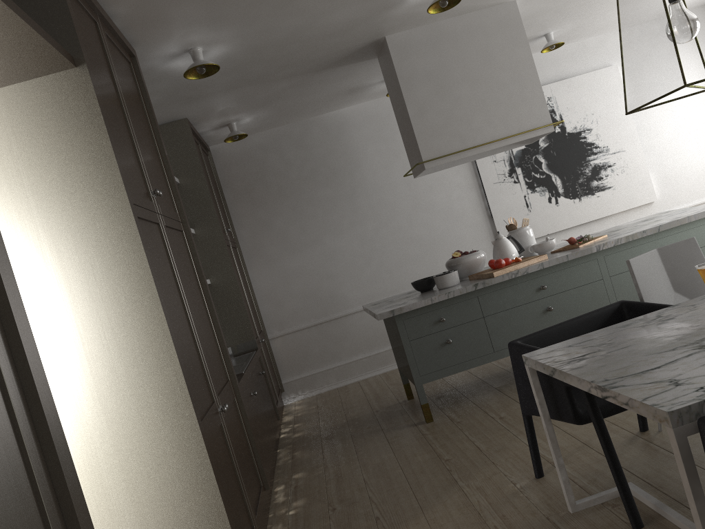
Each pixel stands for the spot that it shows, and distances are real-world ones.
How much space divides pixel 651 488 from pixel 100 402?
1.91 m

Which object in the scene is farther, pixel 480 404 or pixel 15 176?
pixel 480 404

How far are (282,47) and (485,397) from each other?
2.45 metres

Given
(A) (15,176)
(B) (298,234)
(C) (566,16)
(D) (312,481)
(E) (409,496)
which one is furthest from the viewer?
(B) (298,234)

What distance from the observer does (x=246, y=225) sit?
17.8 ft

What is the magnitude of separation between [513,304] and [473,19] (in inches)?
73.3

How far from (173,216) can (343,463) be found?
5.39 feet

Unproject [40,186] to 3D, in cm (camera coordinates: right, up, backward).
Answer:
(-100, 25, -195)

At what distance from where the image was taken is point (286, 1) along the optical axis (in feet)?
9.79

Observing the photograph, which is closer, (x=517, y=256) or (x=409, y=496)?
(x=409, y=496)

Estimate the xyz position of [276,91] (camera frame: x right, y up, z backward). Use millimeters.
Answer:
(-547, 1241, -4393)

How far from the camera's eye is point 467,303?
367cm

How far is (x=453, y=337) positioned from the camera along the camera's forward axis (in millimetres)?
3662

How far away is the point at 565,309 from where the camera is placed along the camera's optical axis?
12.2ft

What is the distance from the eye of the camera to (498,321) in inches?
145

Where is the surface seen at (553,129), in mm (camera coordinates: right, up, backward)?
(1317, 888, -4006)

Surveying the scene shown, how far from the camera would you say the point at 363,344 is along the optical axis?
549 cm

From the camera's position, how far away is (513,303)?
3.69 meters

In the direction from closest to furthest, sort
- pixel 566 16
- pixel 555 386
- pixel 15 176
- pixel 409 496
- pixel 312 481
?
pixel 15 176 < pixel 555 386 < pixel 409 496 < pixel 312 481 < pixel 566 16

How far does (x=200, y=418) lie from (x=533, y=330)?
2.32 meters

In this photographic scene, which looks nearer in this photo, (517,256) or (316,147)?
(517,256)

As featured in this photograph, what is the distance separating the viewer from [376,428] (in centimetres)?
385

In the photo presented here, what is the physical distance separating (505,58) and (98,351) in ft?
10.4
